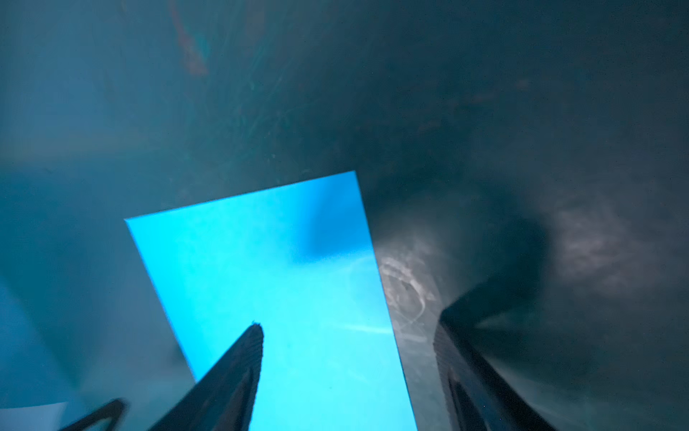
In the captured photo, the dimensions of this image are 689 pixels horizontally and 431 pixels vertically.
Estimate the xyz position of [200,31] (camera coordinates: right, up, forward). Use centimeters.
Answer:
(-6.1, 6.5, 10.0)

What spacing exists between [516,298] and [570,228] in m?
0.026

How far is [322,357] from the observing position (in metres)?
0.129

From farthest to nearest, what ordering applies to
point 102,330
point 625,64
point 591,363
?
point 102,330
point 591,363
point 625,64

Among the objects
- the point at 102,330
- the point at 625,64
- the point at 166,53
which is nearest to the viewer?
the point at 625,64

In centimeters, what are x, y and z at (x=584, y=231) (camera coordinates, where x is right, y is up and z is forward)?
(6.4, -0.8, 6.5)

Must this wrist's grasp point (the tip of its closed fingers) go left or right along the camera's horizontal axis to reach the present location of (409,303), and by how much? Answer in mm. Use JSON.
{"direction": "right", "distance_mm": 26}

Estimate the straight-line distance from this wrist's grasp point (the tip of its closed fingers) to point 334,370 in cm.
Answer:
4.8

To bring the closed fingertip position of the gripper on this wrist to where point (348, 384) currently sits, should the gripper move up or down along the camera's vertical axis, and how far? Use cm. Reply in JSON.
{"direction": "down", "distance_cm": 4.0}

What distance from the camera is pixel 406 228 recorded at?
8.6 cm

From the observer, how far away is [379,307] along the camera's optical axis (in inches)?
4.02

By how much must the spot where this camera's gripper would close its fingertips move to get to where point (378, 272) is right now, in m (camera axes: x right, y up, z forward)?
(0.014, 0.023, 0.003)

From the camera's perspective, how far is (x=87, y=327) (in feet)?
1.064

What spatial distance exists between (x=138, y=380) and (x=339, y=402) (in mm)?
315

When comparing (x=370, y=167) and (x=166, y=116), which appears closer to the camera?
(x=370, y=167)

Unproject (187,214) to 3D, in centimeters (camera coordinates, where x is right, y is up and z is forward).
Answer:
(-9.6, -0.8, 14.3)

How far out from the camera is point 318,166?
0.095 metres

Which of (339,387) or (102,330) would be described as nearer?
(339,387)

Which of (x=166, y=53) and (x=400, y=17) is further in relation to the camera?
(x=166, y=53)

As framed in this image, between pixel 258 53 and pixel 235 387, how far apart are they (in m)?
0.107

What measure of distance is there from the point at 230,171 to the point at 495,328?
125 mm

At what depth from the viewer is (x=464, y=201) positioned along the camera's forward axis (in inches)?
2.98

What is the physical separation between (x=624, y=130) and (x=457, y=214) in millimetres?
41

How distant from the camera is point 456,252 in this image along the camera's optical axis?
0.081 meters

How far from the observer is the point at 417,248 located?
3.43 inches

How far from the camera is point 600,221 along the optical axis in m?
0.063

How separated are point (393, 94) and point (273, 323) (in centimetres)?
12.9
